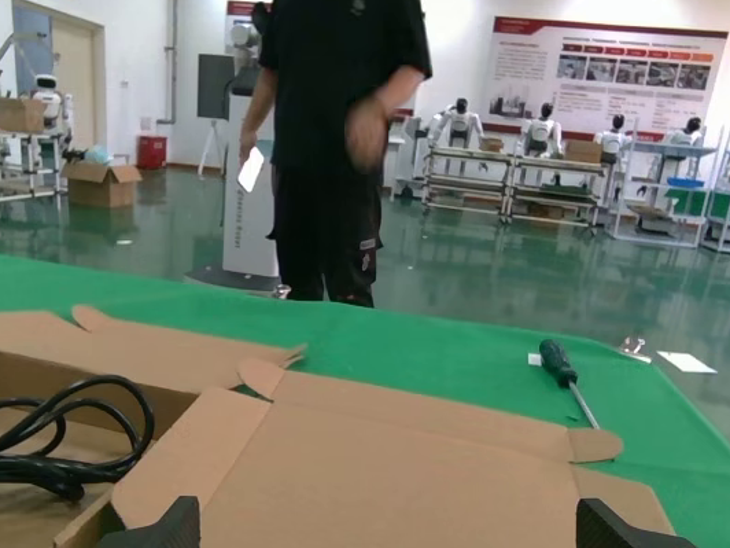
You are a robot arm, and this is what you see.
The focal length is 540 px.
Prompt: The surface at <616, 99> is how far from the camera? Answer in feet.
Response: About 20.6 ft

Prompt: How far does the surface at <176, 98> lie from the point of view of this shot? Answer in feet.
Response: About 22.5 ft

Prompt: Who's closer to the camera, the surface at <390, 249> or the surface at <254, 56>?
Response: The surface at <254, 56>

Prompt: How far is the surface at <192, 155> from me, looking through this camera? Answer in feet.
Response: About 22.9 ft

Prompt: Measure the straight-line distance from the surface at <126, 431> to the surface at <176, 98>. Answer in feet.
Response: About 23.7 ft

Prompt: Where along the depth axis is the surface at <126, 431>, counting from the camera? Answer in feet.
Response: About 1.3 ft

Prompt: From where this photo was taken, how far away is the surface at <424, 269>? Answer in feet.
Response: About 13.3 ft

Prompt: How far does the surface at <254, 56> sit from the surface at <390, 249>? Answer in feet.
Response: About 7.2 ft

